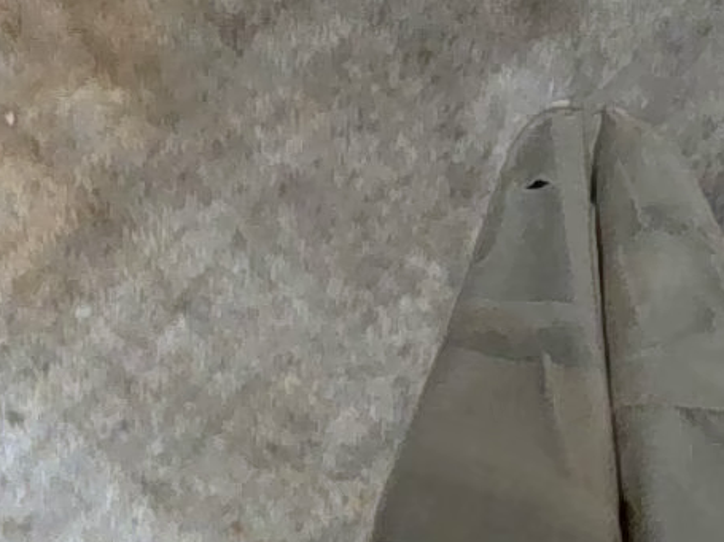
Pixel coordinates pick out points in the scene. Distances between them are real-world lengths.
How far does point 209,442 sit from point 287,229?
127 mm

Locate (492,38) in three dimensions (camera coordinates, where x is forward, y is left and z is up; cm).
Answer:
(50.3, -6.6, 11.5)

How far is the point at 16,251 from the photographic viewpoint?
56.6 cm

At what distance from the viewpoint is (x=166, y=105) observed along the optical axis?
0.534 meters

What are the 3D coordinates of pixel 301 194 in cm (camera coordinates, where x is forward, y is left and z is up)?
(53.7, 2.9, 4.0)

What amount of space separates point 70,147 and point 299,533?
9.51 inches

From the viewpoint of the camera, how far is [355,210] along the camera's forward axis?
21.07 inches

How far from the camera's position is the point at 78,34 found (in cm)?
53.1

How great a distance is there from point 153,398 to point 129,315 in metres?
0.047

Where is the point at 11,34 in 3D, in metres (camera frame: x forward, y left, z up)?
(0.536, 0.174, 0.120)

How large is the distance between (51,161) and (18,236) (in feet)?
0.147

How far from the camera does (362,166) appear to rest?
528 millimetres

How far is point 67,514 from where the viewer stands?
602 millimetres

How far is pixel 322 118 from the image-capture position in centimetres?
52.5

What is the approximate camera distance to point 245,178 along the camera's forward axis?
539 mm

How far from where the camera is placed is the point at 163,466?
58.7 cm
